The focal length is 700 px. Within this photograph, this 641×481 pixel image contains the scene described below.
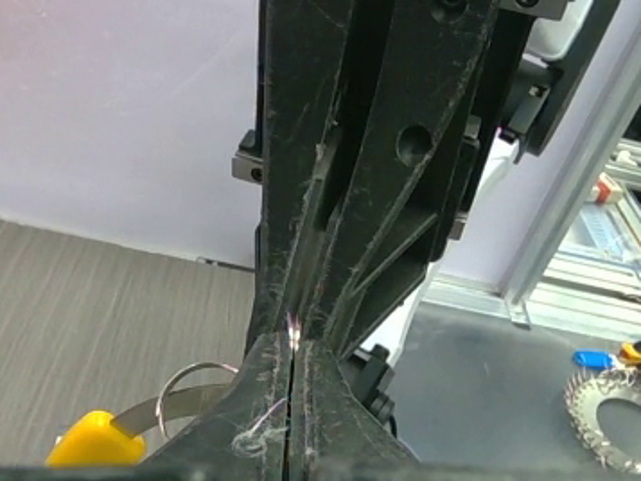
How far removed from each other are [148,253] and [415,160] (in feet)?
2.09

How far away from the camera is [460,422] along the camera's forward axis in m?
0.68

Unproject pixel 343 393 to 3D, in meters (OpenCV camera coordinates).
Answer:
(0.004, 0.024, 0.109)

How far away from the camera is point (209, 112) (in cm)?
74.3

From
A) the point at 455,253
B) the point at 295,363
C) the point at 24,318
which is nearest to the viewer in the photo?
the point at 295,363

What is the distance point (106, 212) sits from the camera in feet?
2.66

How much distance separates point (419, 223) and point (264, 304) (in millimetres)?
53

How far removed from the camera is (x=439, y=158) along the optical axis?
0.628ft

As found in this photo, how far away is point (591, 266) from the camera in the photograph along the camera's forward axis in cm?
98.3

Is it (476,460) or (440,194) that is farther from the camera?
(476,460)

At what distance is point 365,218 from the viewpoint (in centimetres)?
17.0

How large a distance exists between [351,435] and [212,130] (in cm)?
69.0

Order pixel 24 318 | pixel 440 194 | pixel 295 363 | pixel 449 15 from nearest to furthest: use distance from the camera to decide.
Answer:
pixel 295 363
pixel 449 15
pixel 440 194
pixel 24 318

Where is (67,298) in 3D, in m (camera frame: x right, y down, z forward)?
(-0.249, 0.058, 0.682)

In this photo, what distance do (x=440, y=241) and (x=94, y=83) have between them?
592mm

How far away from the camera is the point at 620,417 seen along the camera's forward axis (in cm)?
74.1

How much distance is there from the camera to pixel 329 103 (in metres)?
0.17

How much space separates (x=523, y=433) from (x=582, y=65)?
36.2cm

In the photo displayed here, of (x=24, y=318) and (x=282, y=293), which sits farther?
(x=24, y=318)

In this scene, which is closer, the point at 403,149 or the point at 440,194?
the point at 403,149

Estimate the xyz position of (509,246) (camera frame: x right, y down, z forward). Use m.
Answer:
(0.224, 0.008, 0.844)

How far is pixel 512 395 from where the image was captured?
732 mm

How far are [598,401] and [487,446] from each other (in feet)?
0.54
